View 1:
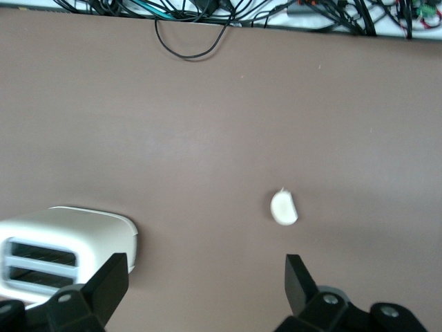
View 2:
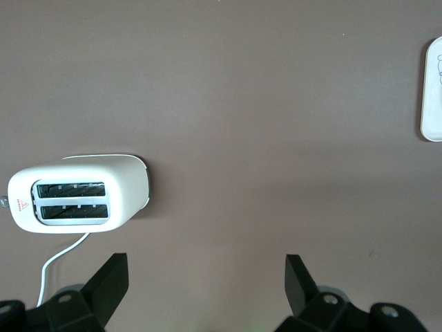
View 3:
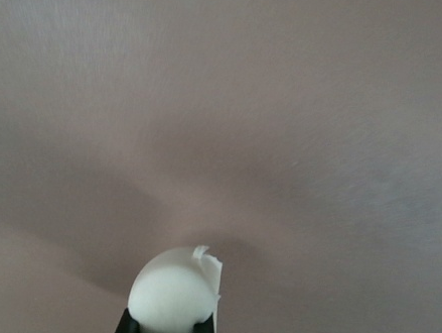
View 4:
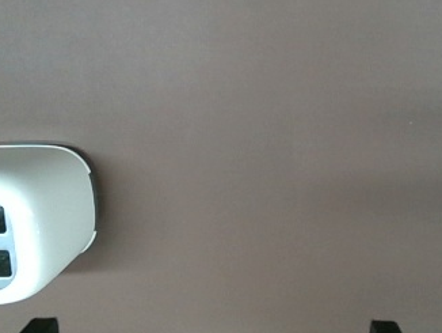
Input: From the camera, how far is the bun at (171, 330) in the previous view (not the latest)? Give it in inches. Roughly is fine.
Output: I'd estimate 6 in.
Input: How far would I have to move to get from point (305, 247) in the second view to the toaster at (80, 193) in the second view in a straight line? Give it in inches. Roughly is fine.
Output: 21 in
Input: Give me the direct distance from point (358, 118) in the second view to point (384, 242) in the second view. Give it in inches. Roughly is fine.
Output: approx 12 in
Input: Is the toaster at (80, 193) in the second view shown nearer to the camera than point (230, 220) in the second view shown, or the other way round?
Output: Should be the toaster at (80, 193) in the second view shown.
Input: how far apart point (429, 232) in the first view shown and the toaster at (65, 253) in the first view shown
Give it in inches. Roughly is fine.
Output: The distance is about 27 in.
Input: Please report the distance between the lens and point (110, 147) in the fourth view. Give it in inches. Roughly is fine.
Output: The depth is 25 in.
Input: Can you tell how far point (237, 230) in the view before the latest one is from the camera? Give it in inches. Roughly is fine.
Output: Point (237, 230) in the view before the latest one sits about 8 in away.
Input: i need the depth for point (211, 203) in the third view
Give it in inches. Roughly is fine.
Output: Roughly 8 in.
